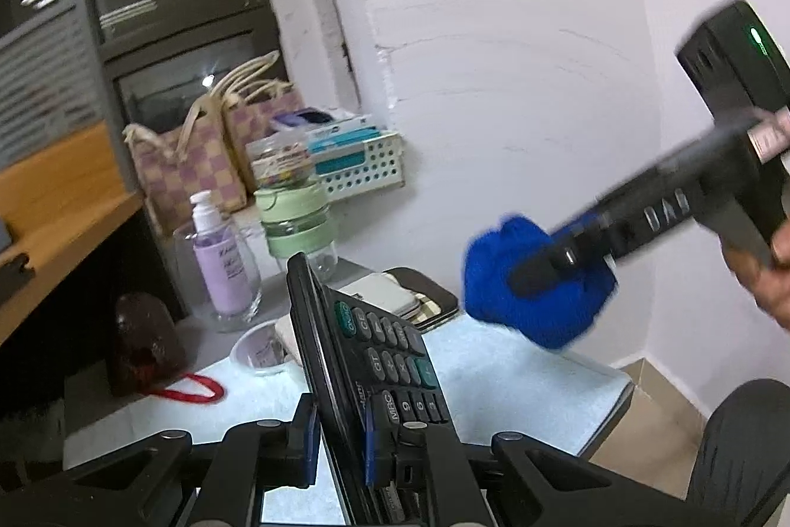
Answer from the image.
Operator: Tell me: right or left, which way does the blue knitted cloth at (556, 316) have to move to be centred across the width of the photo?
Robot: left
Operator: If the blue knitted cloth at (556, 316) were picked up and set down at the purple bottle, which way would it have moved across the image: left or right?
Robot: left
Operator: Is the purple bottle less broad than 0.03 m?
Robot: no
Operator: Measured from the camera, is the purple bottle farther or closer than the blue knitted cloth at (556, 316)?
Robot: farther
